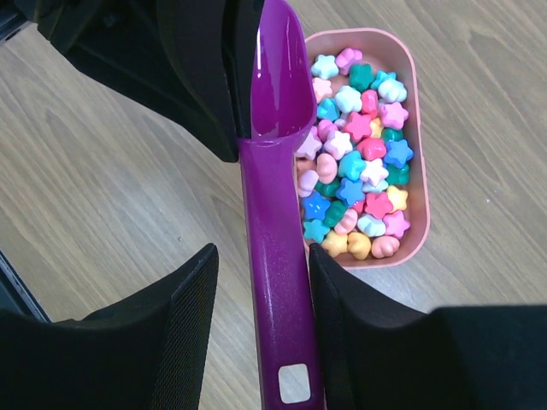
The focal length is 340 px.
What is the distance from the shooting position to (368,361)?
57mm

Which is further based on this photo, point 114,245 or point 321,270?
point 114,245

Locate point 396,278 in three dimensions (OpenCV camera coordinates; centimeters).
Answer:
(10.6, 6.3, 29.6)

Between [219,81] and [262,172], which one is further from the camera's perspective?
[262,172]

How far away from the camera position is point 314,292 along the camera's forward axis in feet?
0.423

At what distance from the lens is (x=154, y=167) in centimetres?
30.5

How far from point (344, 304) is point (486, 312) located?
0.161 feet

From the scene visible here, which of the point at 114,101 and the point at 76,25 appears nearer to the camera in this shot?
the point at 76,25

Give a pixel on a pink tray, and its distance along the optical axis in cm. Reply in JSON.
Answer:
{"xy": [419, 171], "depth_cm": 26.3}

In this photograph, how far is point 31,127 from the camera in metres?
0.309

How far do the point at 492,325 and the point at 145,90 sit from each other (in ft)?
0.452

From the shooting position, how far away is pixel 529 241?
0.295m

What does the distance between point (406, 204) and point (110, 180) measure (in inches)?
10.40

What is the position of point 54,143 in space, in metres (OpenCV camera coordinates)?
(-0.206, -0.059, 0.308)

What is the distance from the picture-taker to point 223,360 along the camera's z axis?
294 mm

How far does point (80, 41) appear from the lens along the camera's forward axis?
105 millimetres

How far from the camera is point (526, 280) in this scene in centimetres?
29.3

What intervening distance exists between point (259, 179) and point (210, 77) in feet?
0.156
